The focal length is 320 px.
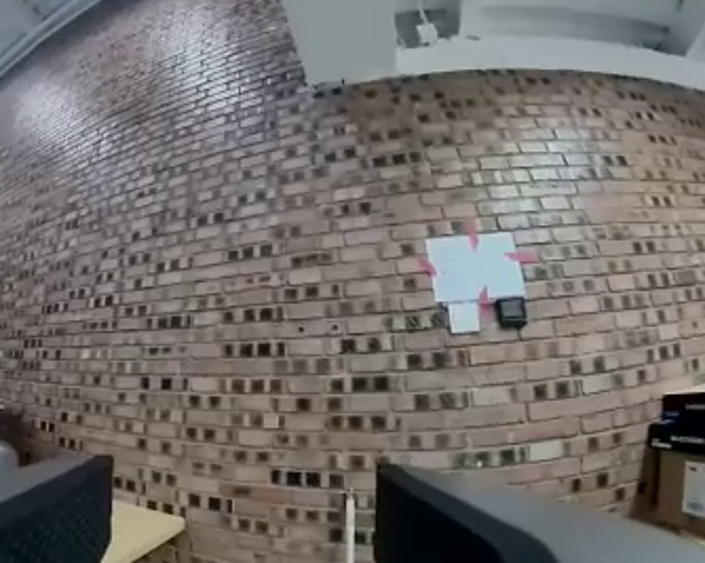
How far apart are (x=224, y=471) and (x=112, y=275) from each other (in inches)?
39.01

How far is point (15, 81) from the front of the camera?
2.156m

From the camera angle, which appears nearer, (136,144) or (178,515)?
(178,515)

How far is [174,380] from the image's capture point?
1001 mm

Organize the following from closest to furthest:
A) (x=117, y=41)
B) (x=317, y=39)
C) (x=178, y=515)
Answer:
(x=178, y=515) → (x=317, y=39) → (x=117, y=41)

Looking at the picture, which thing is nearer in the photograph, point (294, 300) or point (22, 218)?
point (294, 300)

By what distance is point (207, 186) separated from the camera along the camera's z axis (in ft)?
4.094

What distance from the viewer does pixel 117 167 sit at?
1.359 metres

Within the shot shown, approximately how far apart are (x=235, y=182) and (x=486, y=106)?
107.0cm

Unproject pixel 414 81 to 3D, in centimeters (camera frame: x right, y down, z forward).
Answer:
(30.9, -85.2, 133.1)

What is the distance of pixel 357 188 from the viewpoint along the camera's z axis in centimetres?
118.5

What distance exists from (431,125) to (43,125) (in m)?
2.820

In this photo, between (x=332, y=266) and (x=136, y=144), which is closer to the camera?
(x=332, y=266)

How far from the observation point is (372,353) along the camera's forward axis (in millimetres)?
1006

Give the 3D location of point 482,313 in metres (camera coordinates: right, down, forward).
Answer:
(0.406, 0.093, 1.027)

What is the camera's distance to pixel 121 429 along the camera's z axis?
94.3 cm

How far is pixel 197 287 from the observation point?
3.636 feet

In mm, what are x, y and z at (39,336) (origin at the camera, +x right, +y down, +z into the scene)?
(-1570, 264, 1092)

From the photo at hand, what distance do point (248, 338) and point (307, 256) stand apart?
1.163 feet

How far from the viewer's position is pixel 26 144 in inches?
63.93

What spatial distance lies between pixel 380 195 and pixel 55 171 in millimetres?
2035

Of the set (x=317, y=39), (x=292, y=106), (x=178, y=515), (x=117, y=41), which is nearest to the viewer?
(x=178, y=515)

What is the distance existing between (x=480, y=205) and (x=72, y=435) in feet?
6.182
